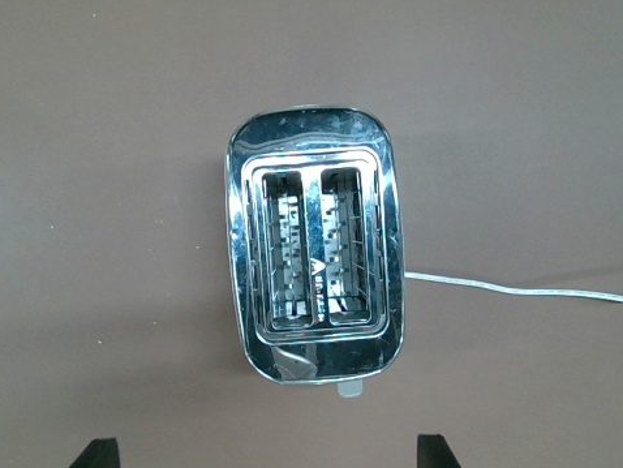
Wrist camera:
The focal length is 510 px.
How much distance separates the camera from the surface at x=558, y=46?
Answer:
about 63.5 cm
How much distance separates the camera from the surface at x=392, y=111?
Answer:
about 62.9 cm
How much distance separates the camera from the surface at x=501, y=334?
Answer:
about 63.8 cm
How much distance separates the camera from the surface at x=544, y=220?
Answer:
about 63.7 cm
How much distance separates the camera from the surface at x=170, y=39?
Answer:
about 62.0 cm
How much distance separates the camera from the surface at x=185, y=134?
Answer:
about 62.2 cm
